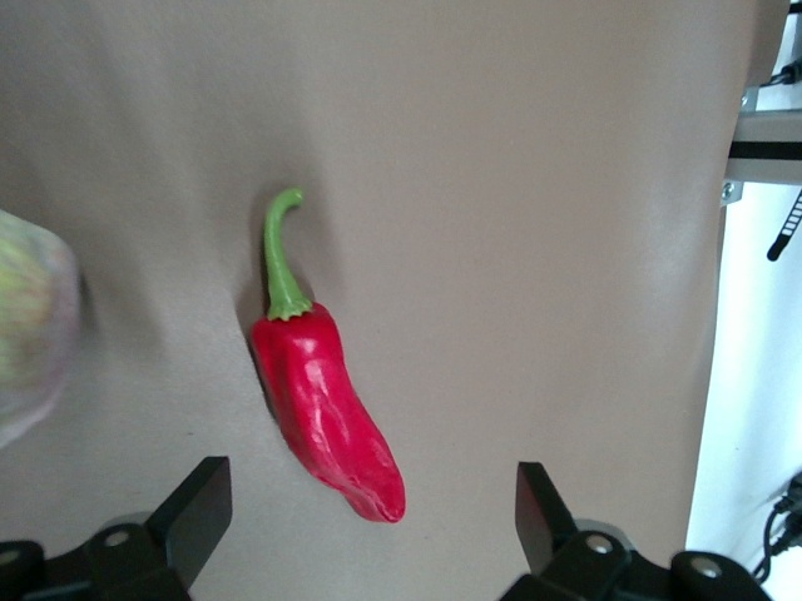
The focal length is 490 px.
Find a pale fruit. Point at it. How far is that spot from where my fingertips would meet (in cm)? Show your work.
Where the fingertips would meet: at (374, 489), depth ~ 16.4 cm
Pale fruit: at (25, 328), depth ~ 10.9 cm
Ahead = object depth - fingertip depth = 10.9 - 16.4 = -5.5 cm
Right of the fingertips ~ -7.6 cm
Down from the fingertips ~ -5.7 cm
Total distance = sqrt(ahead**2 + right**2 + down**2) = sqrt((-5.5)**2 + (-7.6)**2 + (-5.7)**2) = 11.0 cm
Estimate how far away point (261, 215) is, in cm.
19.0
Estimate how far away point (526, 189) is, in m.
0.250
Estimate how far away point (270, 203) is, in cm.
19.0
